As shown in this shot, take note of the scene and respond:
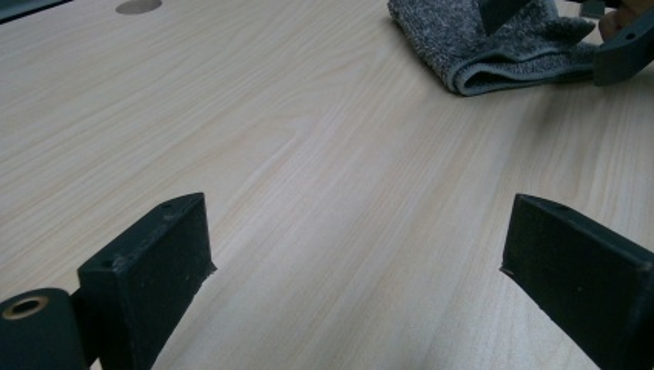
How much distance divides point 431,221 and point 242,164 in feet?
0.375

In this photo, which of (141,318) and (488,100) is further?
(488,100)

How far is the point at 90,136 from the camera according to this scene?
8.89 inches

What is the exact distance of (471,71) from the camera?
228mm

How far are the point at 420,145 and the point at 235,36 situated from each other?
21.7 centimetres

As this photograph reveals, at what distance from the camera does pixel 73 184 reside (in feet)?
0.644

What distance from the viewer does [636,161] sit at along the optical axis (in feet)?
0.656

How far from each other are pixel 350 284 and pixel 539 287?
0.082 meters

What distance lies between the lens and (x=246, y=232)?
0.564 ft

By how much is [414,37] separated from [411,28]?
1.1cm

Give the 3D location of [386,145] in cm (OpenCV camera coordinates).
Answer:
(3.8, -2.5, 21.3)

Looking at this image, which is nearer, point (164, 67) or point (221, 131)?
point (221, 131)

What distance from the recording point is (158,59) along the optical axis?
0.294m

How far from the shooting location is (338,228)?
0.563ft

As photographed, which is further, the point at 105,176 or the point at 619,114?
the point at 619,114

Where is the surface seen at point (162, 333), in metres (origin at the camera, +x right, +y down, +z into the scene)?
(-0.036, 0.032, 0.072)

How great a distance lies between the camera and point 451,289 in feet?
0.490

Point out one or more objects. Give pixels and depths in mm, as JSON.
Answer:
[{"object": "grey cloth", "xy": [500, 42], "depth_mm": 264}]
